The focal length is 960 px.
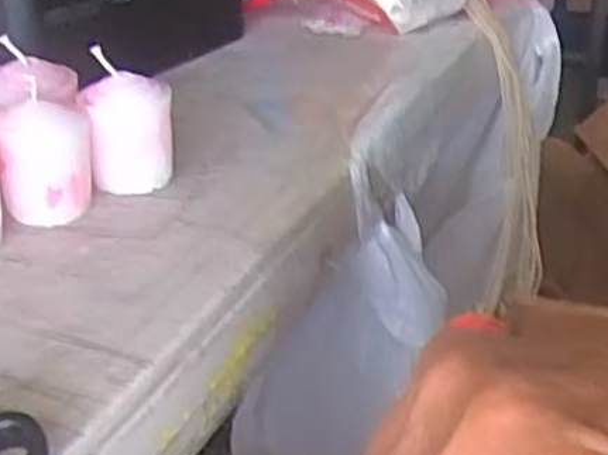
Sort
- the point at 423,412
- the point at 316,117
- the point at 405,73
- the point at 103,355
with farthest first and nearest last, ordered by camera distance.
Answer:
the point at 405,73
the point at 316,117
the point at 103,355
the point at 423,412

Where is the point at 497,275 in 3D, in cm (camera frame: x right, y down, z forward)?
(13.2, 3.3, 65.6)

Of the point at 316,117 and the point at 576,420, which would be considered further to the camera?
the point at 316,117

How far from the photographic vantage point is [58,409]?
283 mm

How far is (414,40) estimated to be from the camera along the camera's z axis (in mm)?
596

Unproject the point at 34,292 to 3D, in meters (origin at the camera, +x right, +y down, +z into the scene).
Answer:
(-0.095, 0.023, 0.338)

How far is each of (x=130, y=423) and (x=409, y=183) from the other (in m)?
0.26

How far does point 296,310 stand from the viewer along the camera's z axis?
1.265 ft

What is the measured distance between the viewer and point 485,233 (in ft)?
2.06

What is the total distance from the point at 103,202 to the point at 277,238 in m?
0.08

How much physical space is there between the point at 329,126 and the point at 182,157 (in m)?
0.08

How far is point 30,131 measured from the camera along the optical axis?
0.37 metres

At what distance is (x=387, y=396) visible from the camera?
57.5 centimetres

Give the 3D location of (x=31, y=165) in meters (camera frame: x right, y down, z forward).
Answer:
(-0.105, -0.024, 0.370)

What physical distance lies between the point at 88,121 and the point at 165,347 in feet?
0.38

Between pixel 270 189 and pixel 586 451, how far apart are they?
237 millimetres

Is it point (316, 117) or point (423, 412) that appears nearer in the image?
point (423, 412)

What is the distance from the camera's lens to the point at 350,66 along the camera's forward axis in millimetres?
553

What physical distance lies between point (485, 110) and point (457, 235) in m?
0.09

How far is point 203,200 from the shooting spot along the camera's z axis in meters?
0.40

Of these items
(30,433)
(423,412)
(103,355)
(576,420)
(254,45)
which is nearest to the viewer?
(576,420)

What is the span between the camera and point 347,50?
587 mm

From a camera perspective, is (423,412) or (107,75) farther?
(107,75)
